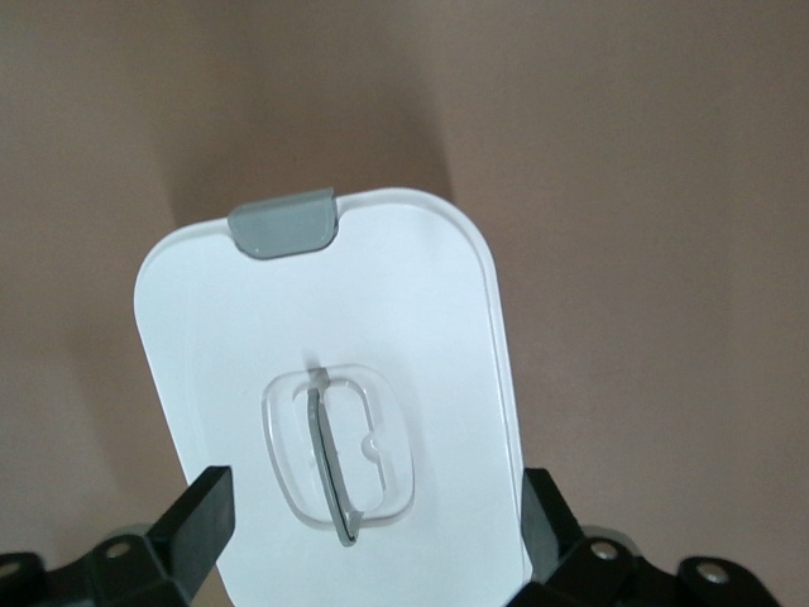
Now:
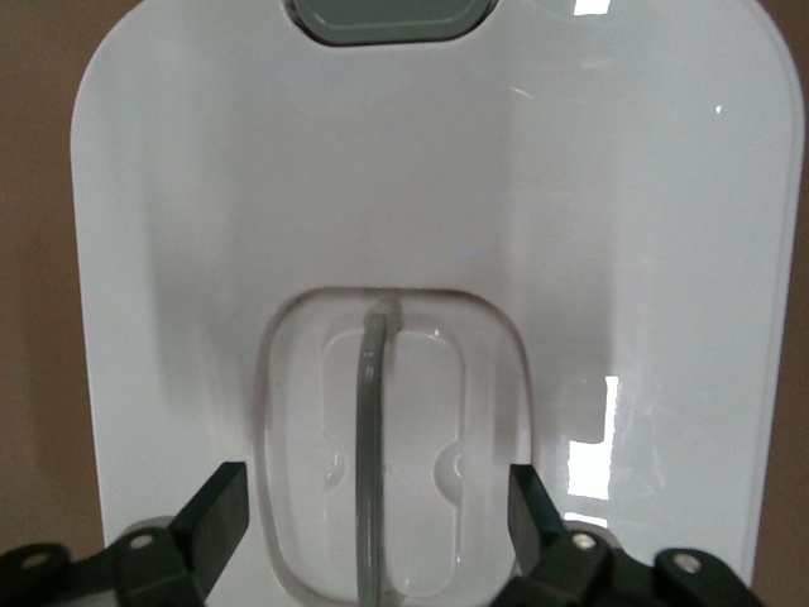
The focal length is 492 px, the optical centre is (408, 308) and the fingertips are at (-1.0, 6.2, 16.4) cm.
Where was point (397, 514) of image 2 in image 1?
[348, 473]
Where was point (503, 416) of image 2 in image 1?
[390, 416]
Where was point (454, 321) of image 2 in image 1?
[355, 376]
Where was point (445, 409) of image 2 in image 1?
[360, 418]
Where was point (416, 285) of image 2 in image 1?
[331, 364]
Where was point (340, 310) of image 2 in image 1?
[298, 381]
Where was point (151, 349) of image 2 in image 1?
[202, 417]
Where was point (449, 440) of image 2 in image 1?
[365, 433]
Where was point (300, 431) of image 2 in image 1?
[290, 442]
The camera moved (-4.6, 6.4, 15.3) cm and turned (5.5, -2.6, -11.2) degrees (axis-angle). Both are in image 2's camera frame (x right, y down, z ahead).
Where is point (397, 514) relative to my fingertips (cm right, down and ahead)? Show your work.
In image 1: (348, 473)
Lens distortion: small
Corrected for the turn = (348, 473) rotated by (-5.5, 2.6, 11.2) degrees = (332, 513)
Shift in x = 332 − 397 = -65 px
Pixels from centre = 332 − 408 = -76 px
Depth = (focal length × move right − pixels from centre × move ahead) ÷ shift = (492 × (-4.6) − (-76) × 15.3) ÷ (-65) = (-2263.2 − (-1162.8)) ÷ (-65) = -1100.4 ÷ (-65) = 16.9 cm
Right of the camera = (x − centre x) × depth ÷ focal length = (397 − 408) × 16.9 ÷ 492 = -0.4 cm
Down from the camera = (y − centre y) × depth ÷ focal length = (514 − 308) × 16.9 ÷ 492 = 7.1 cm
Offset = (right, down, depth) − fingertips = (-0.4, 7.1, 16.9) − (-1.0, 6.2, 16.4) = (0.6, 0.9, 0.5) cm
Would the fingertips close on that exact spot? yes
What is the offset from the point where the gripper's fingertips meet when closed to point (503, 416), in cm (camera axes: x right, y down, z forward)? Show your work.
In image 1: (390, 416)
Lens distortion: small
Corrected for the turn = (390, 416) rotated by (-5.5, 2.6, 11.2) degrees = (386, 463)
Shift in x = 386 − 503 = -117 px
Pixels from centre = 386 − 408 = -22 px
Depth = (focal length × move right − pixels from centre × move ahead) ÷ shift = (492 × (-4.6) − (-22) × 15.3) ÷ (-117) = (-2263.2 − (-336.6)) ÷ (-117) = -1926.6 ÷ (-117) = 16.5 cm
Right of the camera = (x − centre x) × depth ÷ focal length = (503 − 408) × 16.5 ÷ 492 = 3.2 cm
Down from the camera = (y − centre y) × depth ÷ focal length = (416 − 308) × 16.5 ÷ 492 = 3.6 cm
Offset = (right, down, depth) − fingertips = (3.2, 3.6, 16.5) − (-1.0, 6.2, 16.4) = (4.2, -2.6, 0.1) cm
Would the fingertips close on that exact spot? no
